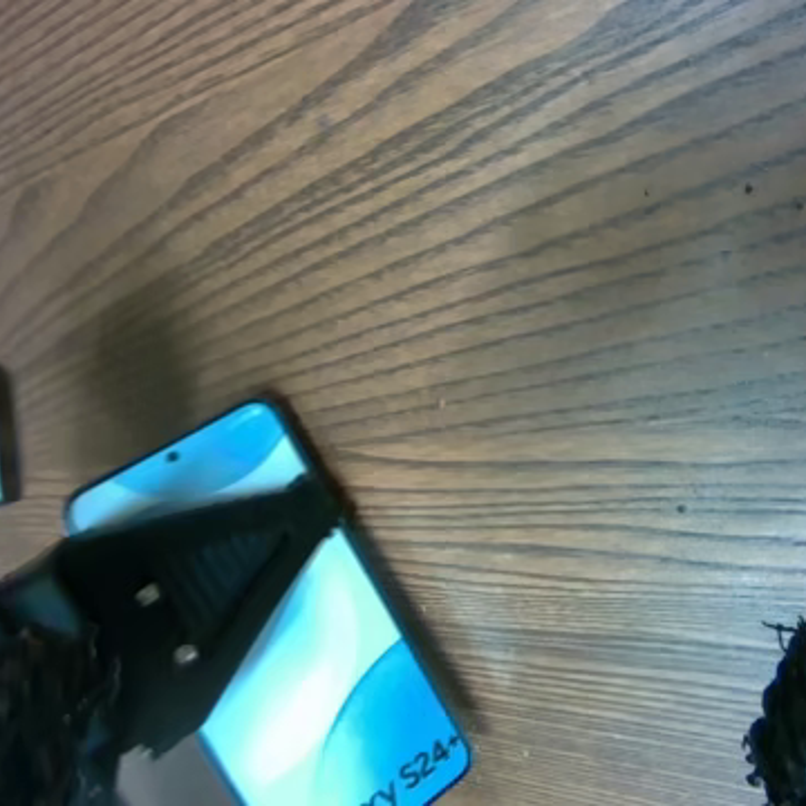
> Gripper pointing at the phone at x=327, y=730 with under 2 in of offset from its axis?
No.
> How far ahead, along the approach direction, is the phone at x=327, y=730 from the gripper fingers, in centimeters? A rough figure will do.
10
